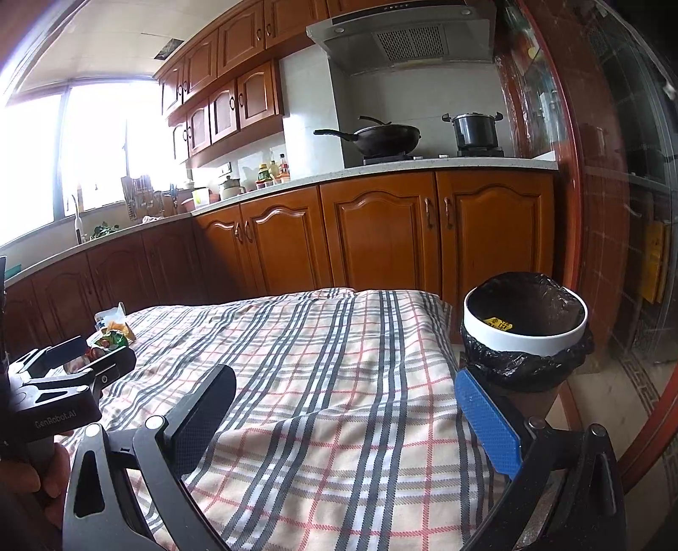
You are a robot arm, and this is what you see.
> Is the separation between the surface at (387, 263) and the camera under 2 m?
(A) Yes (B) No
A
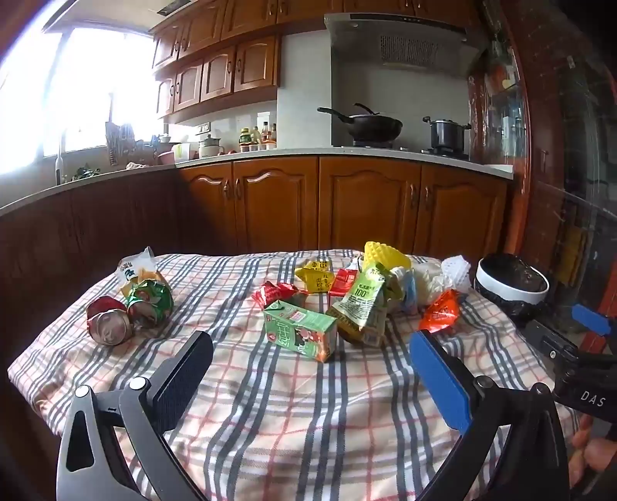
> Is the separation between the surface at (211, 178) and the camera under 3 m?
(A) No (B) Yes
B
